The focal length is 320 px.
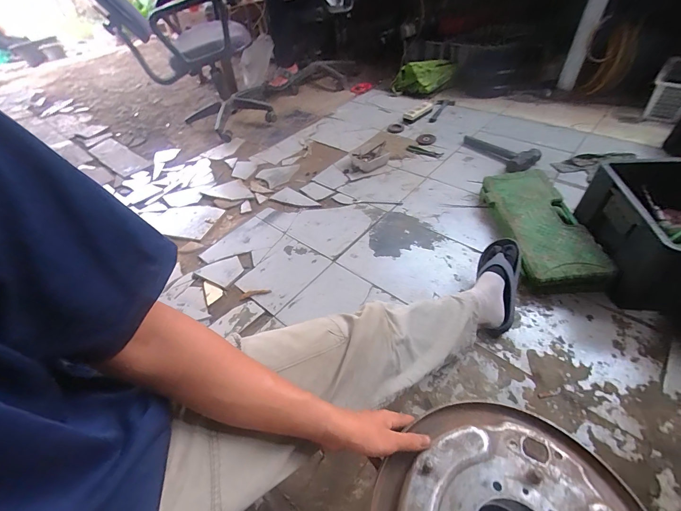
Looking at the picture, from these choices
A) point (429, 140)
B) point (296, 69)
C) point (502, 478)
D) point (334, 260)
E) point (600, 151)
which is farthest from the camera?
point (296, 69)

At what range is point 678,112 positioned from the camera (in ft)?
3.880

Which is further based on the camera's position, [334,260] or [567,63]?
[567,63]

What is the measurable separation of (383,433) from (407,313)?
0.226 meters

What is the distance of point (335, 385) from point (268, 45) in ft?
7.381

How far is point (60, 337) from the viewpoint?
22.3cm

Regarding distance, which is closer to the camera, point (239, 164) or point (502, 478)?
point (502, 478)

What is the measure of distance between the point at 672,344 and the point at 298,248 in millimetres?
983

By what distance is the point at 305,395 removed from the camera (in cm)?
36.7

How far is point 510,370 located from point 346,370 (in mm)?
477

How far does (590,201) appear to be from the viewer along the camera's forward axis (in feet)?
2.914

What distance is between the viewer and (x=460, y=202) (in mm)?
1147

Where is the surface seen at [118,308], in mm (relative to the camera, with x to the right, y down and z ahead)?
(-177, 43, 251)

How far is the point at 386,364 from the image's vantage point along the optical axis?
0.498 metres

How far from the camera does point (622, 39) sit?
4.607ft

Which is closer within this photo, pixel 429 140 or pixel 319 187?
pixel 319 187

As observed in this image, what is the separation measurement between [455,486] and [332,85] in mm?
2231

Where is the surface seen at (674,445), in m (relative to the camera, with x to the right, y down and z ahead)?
(0.621, 0.355, 0.589)

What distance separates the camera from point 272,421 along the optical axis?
0.345m

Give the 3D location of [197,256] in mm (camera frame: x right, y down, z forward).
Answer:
(-486, 4, 1074)

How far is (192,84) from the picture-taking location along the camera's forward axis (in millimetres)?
2275

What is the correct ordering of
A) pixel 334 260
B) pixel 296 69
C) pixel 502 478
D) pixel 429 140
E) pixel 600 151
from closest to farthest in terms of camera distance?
pixel 502 478 → pixel 334 260 → pixel 600 151 → pixel 429 140 → pixel 296 69

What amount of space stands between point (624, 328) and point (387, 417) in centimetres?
70.2
